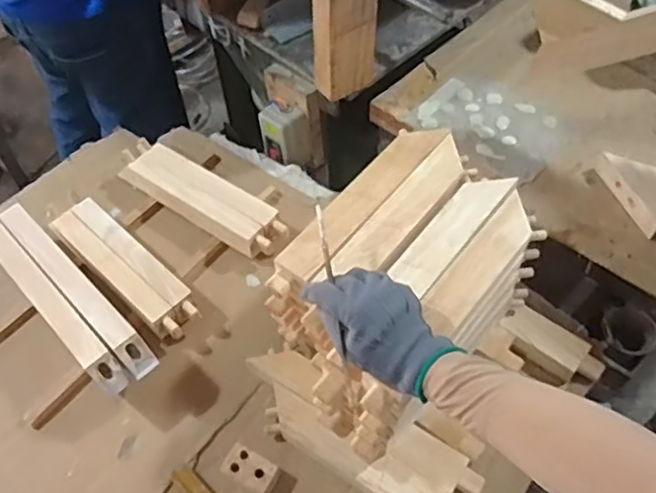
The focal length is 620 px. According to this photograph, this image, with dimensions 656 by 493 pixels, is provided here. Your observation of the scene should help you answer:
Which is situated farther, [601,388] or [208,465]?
[601,388]

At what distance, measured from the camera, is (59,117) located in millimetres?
1448

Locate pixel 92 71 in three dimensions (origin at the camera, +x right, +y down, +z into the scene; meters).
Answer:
(-0.458, -0.339, 1.186)

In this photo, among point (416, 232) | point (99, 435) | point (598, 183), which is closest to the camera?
point (416, 232)

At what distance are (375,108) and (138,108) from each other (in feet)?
1.840

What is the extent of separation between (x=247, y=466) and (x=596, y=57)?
0.607m

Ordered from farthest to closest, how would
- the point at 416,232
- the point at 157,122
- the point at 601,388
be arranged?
the point at 601,388
the point at 157,122
the point at 416,232

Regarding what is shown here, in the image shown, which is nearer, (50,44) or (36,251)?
(36,251)

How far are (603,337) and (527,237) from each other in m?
0.912

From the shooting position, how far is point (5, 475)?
2.269 feet

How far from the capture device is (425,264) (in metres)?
0.627

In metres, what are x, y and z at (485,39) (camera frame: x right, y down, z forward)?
(0.237, -0.313, 0.957)

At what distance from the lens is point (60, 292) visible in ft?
2.313

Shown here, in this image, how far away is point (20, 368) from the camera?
76.0cm

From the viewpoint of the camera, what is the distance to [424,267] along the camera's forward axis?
62.5cm

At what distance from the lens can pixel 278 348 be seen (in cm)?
76.5

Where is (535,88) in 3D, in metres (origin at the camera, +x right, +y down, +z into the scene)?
(0.282, -0.215, 0.863)

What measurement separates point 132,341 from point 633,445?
48.5cm

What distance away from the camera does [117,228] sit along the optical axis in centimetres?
82.1

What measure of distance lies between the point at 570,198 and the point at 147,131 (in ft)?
2.781

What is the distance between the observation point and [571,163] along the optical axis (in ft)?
2.649

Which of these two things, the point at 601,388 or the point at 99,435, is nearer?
the point at 99,435

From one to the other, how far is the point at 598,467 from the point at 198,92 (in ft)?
6.505
